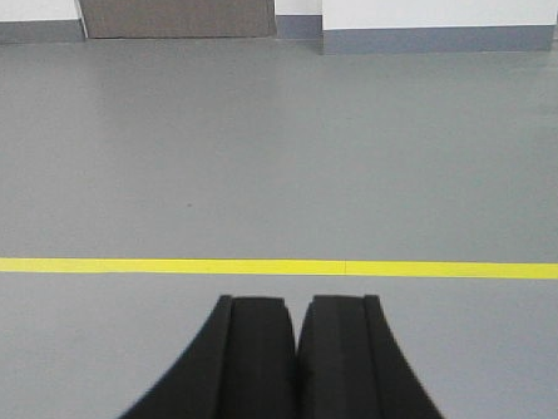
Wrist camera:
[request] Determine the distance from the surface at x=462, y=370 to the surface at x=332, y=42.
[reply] 1.8 meters
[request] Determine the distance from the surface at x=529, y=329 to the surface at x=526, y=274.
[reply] 0.2 meters
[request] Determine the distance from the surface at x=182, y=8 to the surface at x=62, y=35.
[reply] 0.6 meters
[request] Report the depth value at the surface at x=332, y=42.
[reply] 2.7 meters
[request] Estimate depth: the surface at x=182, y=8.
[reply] 2.9 meters
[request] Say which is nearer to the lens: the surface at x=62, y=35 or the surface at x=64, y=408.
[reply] The surface at x=64, y=408
